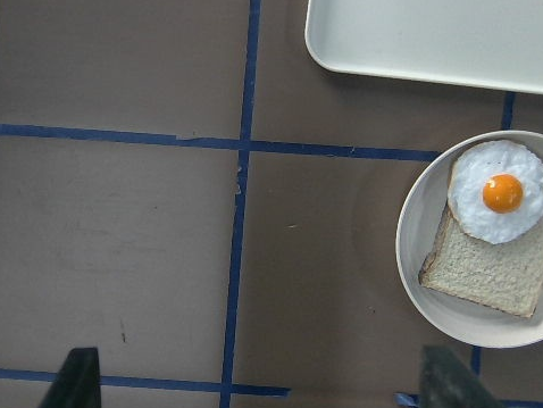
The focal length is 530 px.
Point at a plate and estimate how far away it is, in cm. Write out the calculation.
Position in the image: (473, 323)
Edge pixels: (485, 134), (485, 347)
Size in pixels = 347 − 134 = 213 px
True size ≈ 19.4 cm
Distance from the camera = focal length × true size ÷ size in pixels = 530 × 19.4 ÷ 213 = 48.3 cm
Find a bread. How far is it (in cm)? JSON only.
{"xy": [500, 276], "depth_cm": 48.1}
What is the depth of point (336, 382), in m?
0.51
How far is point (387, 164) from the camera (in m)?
0.49
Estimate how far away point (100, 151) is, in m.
0.49
